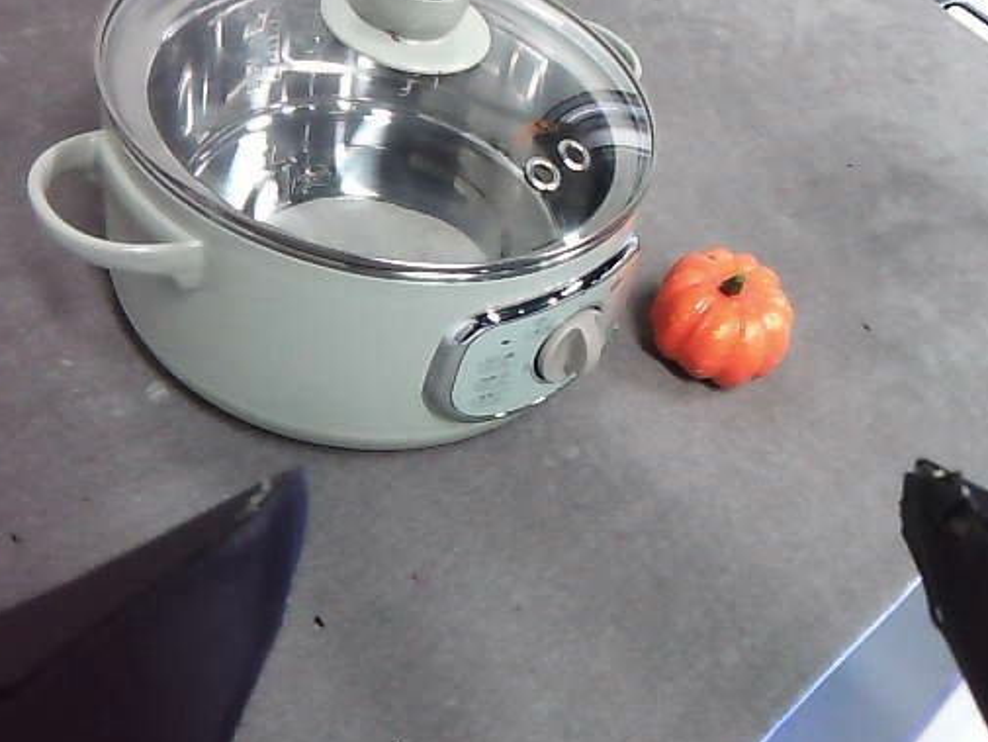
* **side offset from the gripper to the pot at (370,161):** 13.3 cm left
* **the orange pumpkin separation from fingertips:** 36.3 cm
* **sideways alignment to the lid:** 12.5 cm left
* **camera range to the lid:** 45.4 cm
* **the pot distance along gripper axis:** 38.0 cm
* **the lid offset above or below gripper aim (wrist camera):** 1.6 cm up
